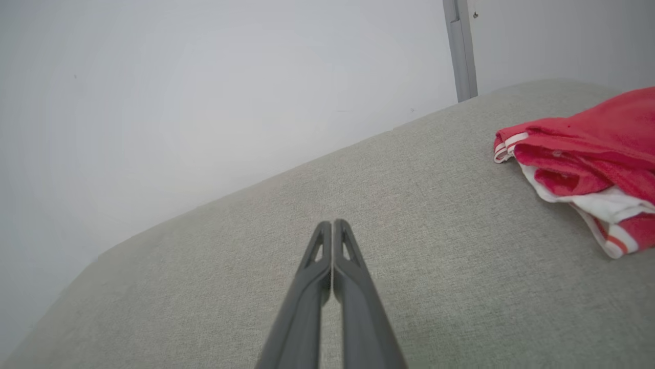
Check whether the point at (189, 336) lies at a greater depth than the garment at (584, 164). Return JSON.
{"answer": true}

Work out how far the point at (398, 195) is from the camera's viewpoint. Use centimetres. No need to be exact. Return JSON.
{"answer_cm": 27}

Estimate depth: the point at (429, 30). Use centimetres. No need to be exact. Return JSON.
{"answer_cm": 51}

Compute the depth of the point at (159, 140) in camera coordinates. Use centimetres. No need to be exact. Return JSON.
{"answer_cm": 63}

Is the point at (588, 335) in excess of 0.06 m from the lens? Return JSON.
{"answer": true}

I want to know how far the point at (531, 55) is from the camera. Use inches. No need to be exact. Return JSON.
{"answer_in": 21}

